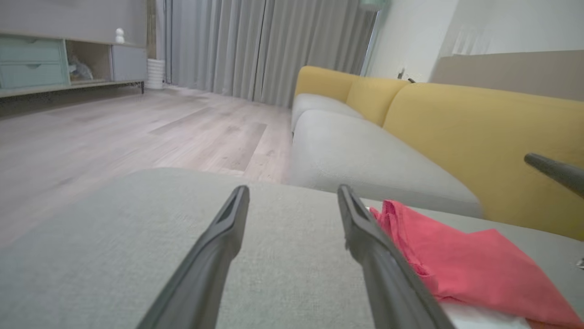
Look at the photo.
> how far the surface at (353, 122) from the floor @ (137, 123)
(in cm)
152.7 centimetres.
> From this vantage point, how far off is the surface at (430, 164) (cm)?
83.3 centimetres.
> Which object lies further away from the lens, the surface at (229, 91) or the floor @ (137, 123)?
The surface at (229, 91).
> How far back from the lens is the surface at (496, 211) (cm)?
67.0 centimetres.
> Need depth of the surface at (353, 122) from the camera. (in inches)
50.2 inches.
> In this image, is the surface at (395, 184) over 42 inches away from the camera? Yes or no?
No.
